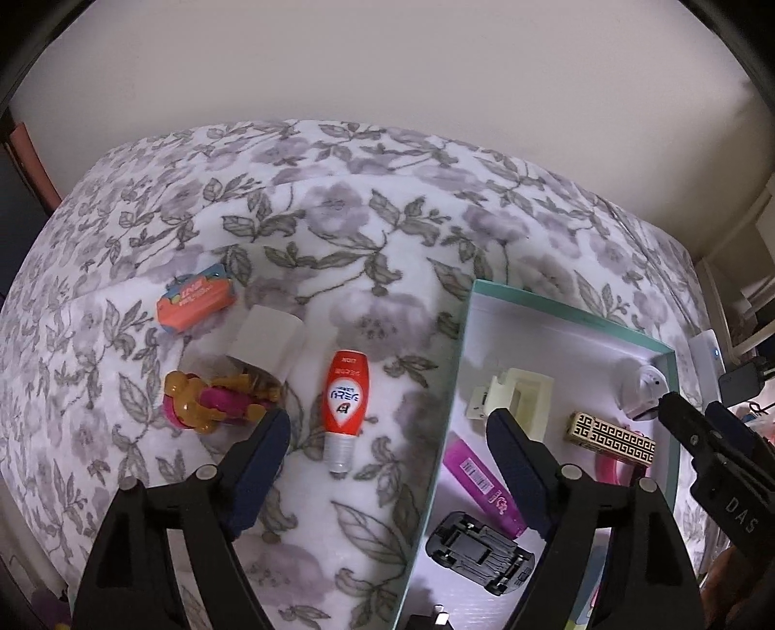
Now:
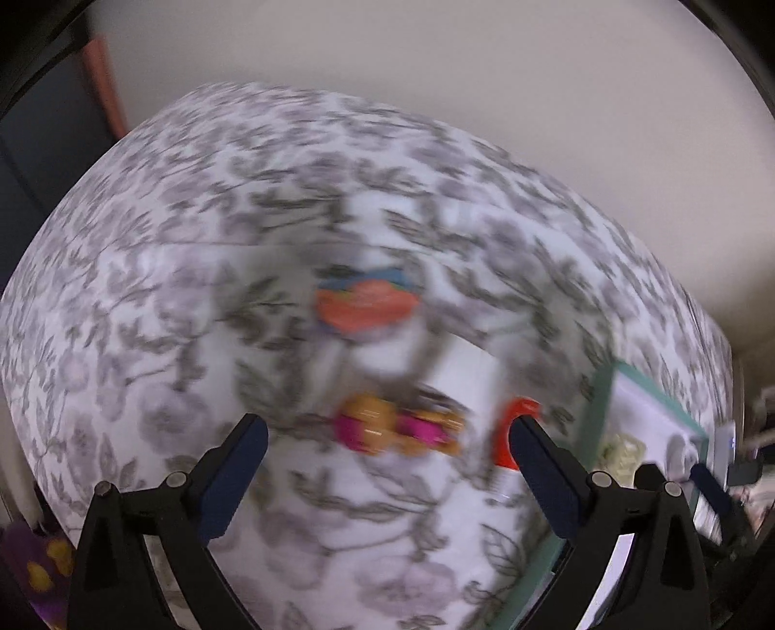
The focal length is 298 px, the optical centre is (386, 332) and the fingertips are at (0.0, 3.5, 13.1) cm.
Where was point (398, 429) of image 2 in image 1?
[202, 401]
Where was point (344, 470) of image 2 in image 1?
[190, 450]
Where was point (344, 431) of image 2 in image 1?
[168, 410]
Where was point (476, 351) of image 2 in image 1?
[274, 314]
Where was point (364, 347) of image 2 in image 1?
[199, 339]
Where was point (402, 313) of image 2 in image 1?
[221, 300]
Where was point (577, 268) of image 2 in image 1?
[427, 204]
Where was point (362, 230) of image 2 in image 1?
[201, 241]
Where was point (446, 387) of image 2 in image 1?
[239, 355]
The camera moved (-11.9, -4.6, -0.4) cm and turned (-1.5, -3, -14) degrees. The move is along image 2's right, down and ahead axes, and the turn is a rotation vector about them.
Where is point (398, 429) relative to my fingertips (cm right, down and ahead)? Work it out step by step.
In image 1: (202, 401)
Lens distortion: too large to triangulate
Depth by eye: about 16.3 cm
Right of the camera: about 0.7 cm
Down from the camera: about 5.5 cm
Offset = (right, down, depth) - fingertips = (0.7, 5.5, 16.3) - (0.0, 3.5, 13.1) = (0.7, 2.0, 3.2) cm
Would closing now pinch that exact spot? no
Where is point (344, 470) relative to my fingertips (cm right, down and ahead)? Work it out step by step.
In image 1: (190, 450)
Lens distortion: too large to triangulate
Depth by eye: about 18.1 cm
Right of the camera: about -2.8 cm
Down from the camera: about 9.1 cm
Offset = (right, down, depth) - fingertips = (-2.8, 9.1, 18.1) - (0.0, 3.5, 13.1) = (-2.8, 5.6, 5.0) cm
Would closing now pinch that exact spot? no
